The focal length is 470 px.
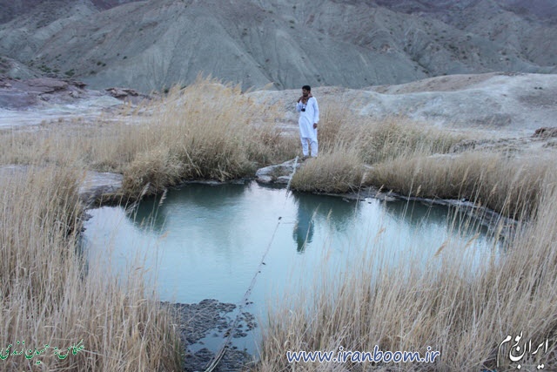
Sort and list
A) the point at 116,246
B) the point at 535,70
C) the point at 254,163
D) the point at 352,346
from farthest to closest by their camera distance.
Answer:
the point at 535,70, the point at 254,163, the point at 116,246, the point at 352,346

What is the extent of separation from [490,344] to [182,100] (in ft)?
22.3

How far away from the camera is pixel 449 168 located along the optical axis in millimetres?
6922

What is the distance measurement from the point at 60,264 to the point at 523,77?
77.8 feet

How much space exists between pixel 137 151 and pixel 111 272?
4891 mm

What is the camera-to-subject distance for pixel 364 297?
8.64 feet

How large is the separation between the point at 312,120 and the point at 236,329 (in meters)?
5.49

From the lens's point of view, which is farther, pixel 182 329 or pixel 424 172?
pixel 424 172

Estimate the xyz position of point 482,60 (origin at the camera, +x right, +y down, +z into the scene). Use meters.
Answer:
(22.76, -13.98, 51.88)

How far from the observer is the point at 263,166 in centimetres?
862

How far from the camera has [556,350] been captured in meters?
2.39

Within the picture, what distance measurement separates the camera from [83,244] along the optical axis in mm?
4613

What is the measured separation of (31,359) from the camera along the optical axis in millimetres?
2043

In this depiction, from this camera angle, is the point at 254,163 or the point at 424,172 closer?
the point at 424,172

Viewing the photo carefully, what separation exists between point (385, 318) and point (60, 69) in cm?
4807

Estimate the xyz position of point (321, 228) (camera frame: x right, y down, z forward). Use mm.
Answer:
(532, 526, 5742)

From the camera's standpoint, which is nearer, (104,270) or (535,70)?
(104,270)

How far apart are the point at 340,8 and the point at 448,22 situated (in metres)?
16.8

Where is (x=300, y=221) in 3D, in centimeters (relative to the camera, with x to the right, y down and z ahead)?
(28, 46, 595)

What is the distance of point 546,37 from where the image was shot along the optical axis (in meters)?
55.0

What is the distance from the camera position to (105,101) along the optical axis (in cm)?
2130

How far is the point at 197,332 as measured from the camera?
3.13 m

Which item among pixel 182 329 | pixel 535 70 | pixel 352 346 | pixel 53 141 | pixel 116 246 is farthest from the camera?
pixel 535 70
